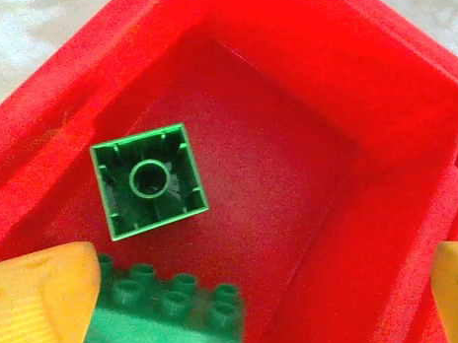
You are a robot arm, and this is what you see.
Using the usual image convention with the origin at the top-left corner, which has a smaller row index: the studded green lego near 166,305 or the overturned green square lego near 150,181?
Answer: the overturned green square lego
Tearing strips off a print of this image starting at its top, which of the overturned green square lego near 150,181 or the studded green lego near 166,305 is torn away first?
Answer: the overturned green square lego
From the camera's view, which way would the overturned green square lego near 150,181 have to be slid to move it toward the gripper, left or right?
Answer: right
